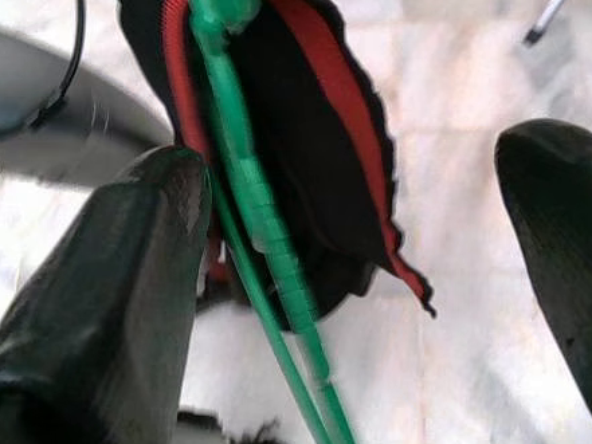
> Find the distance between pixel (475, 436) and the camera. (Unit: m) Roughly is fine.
0.70 metres
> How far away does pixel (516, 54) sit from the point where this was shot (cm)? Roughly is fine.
87 centimetres
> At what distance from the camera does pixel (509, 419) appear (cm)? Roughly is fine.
70 centimetres
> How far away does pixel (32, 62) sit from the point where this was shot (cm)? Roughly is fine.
35 centimetres
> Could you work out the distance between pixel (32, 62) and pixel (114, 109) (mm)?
66 millimetres
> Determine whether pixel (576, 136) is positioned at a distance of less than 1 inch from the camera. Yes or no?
No
